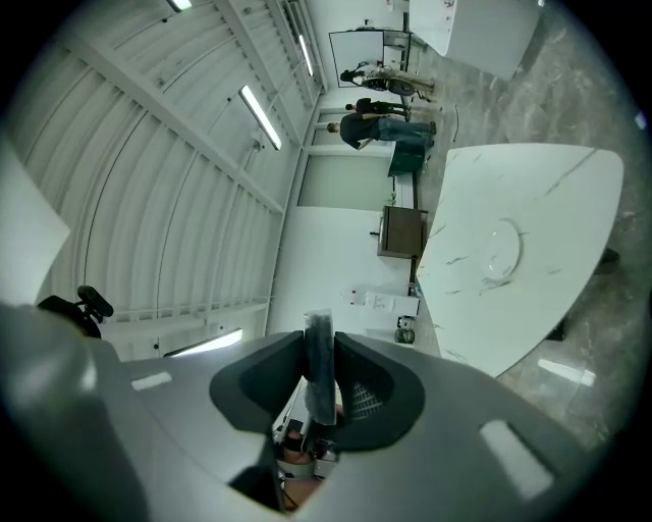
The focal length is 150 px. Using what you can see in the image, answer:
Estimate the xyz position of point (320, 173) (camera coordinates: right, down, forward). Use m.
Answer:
(-0.053, -2.211, 3.726)

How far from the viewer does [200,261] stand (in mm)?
1711

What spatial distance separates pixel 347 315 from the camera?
2937 millimetres

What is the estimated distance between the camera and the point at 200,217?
5.305 ft

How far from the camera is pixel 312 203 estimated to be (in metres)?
3.633

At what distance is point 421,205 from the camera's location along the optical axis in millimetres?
2726

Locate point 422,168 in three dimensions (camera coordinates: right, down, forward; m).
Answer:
(2.095, -1.881, 2.626)

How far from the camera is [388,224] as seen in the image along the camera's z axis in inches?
99.06

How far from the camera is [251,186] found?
220.5cm

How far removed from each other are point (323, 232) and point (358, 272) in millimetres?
1121

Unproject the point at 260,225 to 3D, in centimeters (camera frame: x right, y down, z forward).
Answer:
(-124.8, -65.4, 293.4)

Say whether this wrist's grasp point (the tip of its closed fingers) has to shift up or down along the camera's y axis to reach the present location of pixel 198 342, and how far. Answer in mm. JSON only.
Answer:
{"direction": "down", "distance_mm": 1135}

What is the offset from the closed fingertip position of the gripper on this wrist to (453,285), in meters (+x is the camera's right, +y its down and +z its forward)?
(0.541, 0.059, 0.402)

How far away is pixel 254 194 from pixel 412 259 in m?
3.210

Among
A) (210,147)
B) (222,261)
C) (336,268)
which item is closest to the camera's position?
(210,147)

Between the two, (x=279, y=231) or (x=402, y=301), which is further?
(x=279, y=231)

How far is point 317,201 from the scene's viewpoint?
3.613 meters

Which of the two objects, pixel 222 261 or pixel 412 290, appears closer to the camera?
pixel 222 261

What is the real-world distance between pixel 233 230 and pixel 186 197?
3.058 ft

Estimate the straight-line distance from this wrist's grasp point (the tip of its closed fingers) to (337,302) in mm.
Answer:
3046

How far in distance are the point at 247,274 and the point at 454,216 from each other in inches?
117.99

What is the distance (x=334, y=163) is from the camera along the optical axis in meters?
3.690

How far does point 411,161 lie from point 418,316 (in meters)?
3.019

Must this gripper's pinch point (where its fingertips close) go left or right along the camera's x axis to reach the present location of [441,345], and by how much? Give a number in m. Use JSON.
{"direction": "right", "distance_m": 0.503}

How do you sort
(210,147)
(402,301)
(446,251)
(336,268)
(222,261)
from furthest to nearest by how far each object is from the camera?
1. (336,268)
2. (402,301)
3. (222,261)
4. (210,147)
5. (446,251)

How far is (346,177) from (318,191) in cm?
78.7

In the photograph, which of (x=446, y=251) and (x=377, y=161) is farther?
(x=377, y=161)
